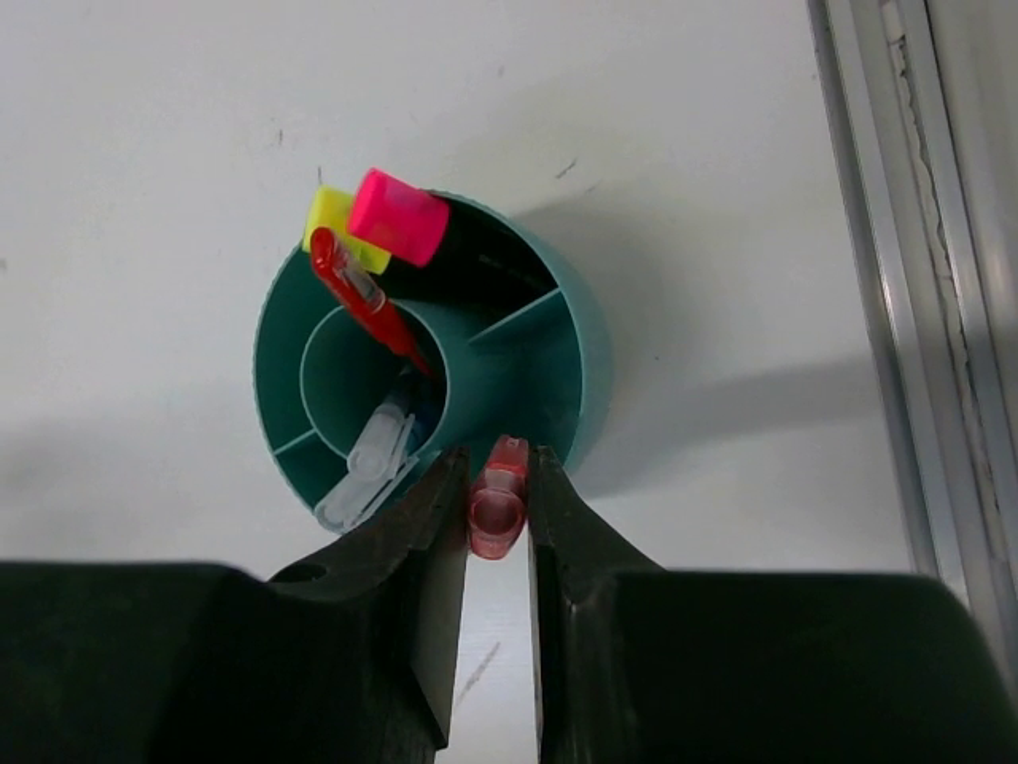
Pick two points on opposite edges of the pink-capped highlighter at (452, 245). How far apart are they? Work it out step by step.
Real size: about 3.4 cm
Edge pixels: (434, 284), (470, 208)
Size in pixels = sqrt((470 - 434)^2 + (284 - 208)^2) = 84 px
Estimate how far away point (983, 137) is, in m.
0.30
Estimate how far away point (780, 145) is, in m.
0.29
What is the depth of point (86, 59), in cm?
41.3
